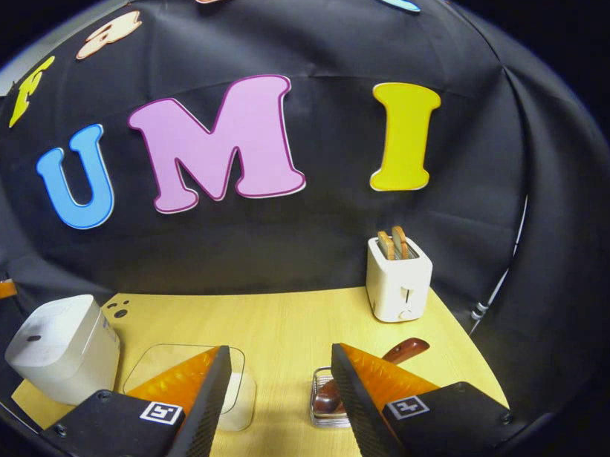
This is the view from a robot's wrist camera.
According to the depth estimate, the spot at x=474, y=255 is 0.549 meters from the camera.
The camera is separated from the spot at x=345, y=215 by 0.562 meters.
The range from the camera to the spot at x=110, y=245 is 0.526 meters.
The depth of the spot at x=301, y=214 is 0.548 meters.
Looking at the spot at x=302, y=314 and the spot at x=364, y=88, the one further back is the spot at x=302, y=314.
